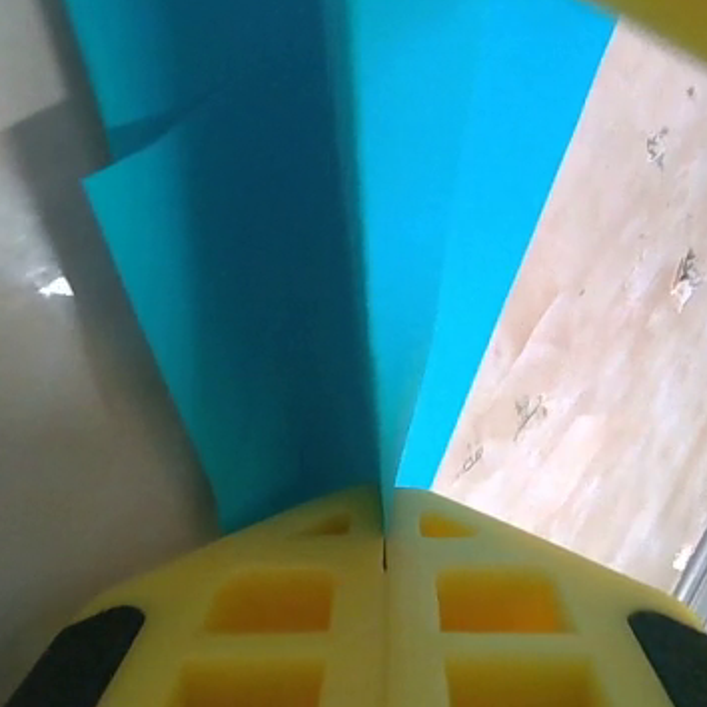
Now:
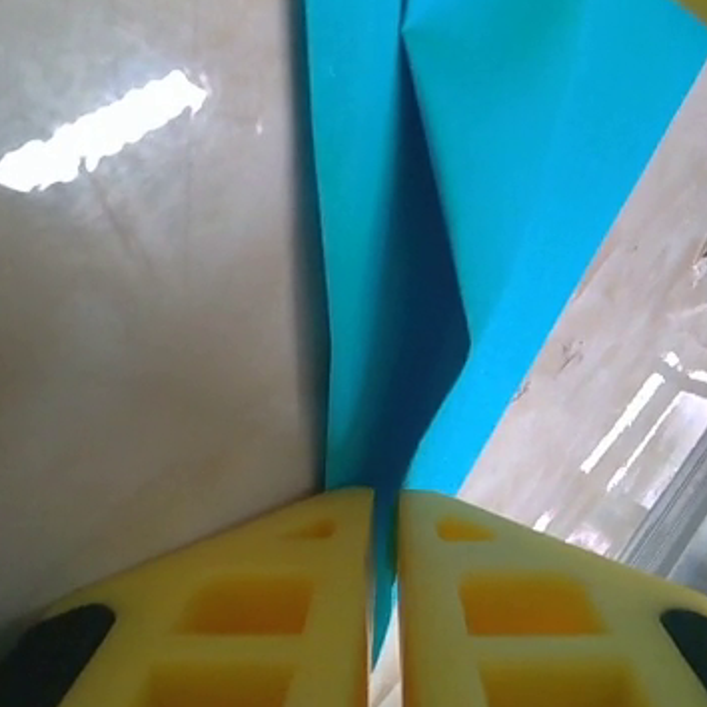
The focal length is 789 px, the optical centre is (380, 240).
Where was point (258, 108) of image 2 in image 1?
[41, 273]
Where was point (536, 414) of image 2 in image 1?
[502, 477]
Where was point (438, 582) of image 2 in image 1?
on the gripper
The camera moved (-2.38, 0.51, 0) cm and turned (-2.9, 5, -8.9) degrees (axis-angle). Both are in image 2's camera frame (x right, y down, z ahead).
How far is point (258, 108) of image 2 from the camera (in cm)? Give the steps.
In image 1: (41, 273)
Lens distortion: small
Without the rotation = (41, 273) rotated by (2.9, -5, 8.9) degrees = (-42, 173)
Shift in x = -42 - 258 = -300 px
Pixels from centre = -42 - 380 = -422 px
Depth = (focal length * move right - pixels from centre * move ahead) / shift = (789 * (-2.38) - (-422) * 0) / (-300) = (-1877.82 - 0) / (-300) = -1877.82 / (-300) = 6.3 cm
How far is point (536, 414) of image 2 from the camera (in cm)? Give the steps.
In image 1: (502, 477)
Lens distortion: small
Without the rotation = (502, 477) rotated by (2.9, -5, 8.9) degrees = (397, 443)
Shift in x = 397 - 536 = -139 px
Pixels from centre = 397 - 380 = 17 px
Depth = (focal length * move right - pixels from centre * move ahead) / shift = (789 * (-2.38) - 17 * 0) / (-139) = (-1877.82 - 0) / (-139) = -1877.82 / (-139) = 13.5 cm
